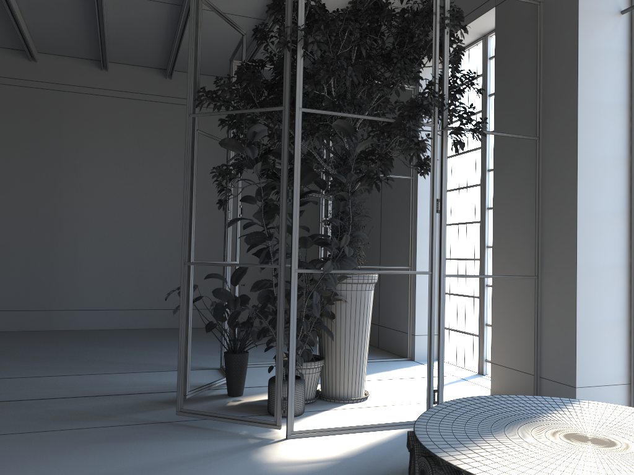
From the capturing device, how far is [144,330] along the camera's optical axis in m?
8.78

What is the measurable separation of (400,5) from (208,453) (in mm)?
5575

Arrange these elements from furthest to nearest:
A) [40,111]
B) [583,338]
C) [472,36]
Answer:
[40,111] > [472,36] > [583,338]

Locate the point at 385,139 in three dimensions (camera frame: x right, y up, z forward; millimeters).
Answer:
(543, 779, 4359)

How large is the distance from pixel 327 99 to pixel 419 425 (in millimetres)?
2515

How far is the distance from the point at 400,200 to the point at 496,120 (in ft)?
7.40

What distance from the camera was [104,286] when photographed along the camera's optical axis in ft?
28.8

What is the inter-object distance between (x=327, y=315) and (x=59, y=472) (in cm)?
226

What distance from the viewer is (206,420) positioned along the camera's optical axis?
13.4 ft

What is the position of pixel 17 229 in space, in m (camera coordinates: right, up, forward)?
(-4.58, 0.13, 8.40)

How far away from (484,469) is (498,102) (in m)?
3.65

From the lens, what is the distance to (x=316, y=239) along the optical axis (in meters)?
4.69

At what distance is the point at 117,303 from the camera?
885 centimetres

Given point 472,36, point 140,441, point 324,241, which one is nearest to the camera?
point 140,441

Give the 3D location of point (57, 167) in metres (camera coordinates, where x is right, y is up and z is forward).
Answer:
(-4.07, 1.10, 8.61)

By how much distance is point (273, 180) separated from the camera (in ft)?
15.2

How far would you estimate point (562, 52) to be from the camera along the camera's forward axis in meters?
4.31

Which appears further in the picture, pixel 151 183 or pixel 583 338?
pixel 151 183

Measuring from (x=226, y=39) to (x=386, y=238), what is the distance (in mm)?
3639

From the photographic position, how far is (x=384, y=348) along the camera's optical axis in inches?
292

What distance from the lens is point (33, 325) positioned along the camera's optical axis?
8435mm

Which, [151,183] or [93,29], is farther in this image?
[151,183]

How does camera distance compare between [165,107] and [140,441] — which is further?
[165,107]
